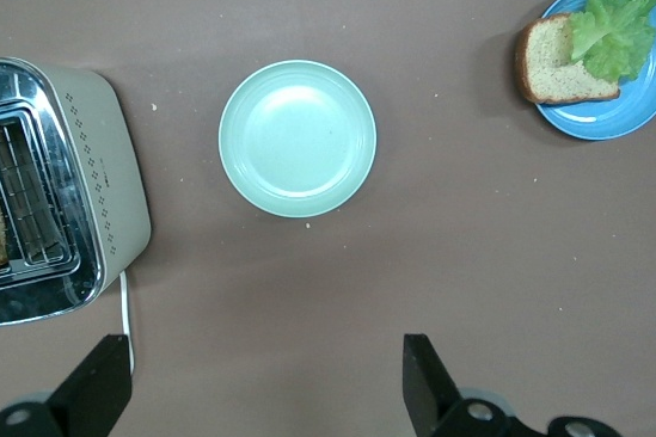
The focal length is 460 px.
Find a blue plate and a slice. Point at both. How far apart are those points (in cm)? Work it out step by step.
Blue plate: at (602, 118), depth ~ 60.5 cm
Slice: at (550, 79), depth ~ 56.6 cm
Offset in the image plane ~ 10.2 cm
Depth offset = 60.5 - 56.6 = 3.9 cm
Straight-line distance = sqrt(offset in the image plane**2 + depth offset**2) = sqrt(10.2**2 + 3.9**2) = 10.9 cm
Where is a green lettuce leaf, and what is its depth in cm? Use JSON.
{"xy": [613, 32], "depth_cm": 55.8}
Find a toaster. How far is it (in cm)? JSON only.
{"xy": [43, 128], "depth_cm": 41.7}
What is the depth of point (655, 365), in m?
0.666
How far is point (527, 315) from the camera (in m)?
0.651
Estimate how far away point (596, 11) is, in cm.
55.3
